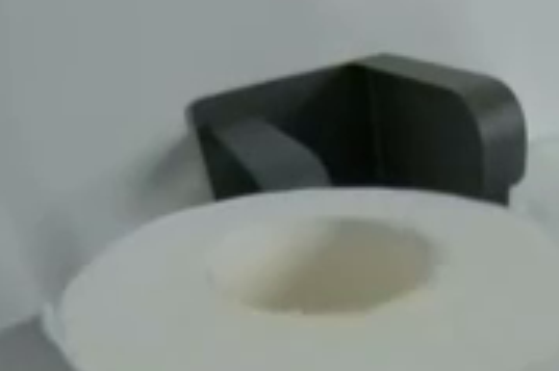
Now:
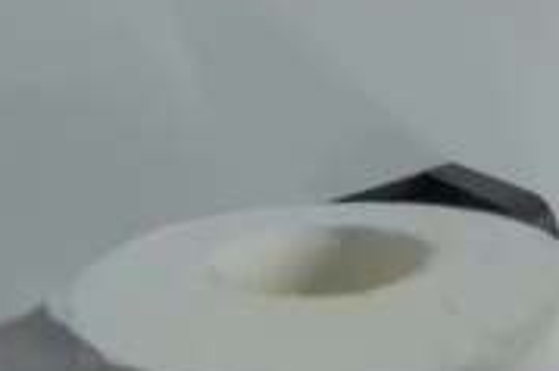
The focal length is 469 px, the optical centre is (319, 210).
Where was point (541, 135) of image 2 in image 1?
[505, 40]
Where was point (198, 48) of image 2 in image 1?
out of view
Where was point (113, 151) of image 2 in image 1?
out of view
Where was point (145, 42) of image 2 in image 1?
out of view
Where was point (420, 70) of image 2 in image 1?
out of view
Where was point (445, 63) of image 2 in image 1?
out of view
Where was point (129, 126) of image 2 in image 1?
out of view
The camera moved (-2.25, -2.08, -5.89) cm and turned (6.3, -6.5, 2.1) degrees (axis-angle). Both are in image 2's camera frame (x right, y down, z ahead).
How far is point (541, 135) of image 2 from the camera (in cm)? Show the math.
Same point in image 1: (505, 40)
Lens distortion: too large to triangulate
Depth by eye ≈ 29.1 cm
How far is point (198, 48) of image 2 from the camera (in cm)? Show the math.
Same point in image 1: out of view, so can't triangulate
Depth by eye ≈ 22.4 cm
